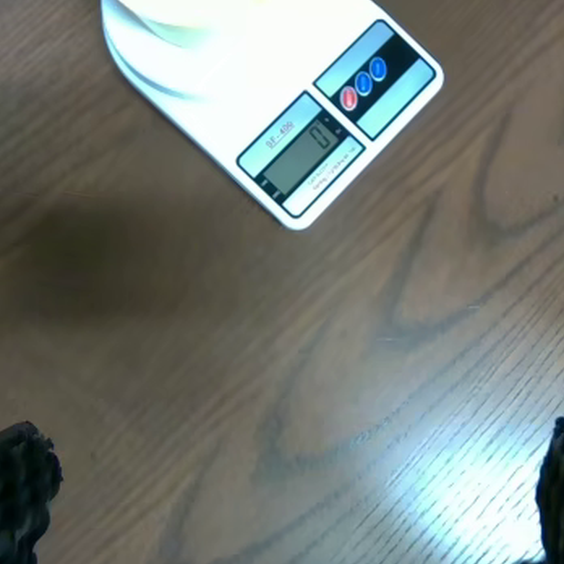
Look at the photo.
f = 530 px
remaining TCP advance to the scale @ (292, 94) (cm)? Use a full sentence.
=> Looking down the gripper's axis, the fingertips are behind the scale by 28.8 centimetres.
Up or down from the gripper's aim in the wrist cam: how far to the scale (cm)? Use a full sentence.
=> In gripper coordinates, the vertical delta from the gripper's pointing axis to the scale is 2.7 centimetres up.
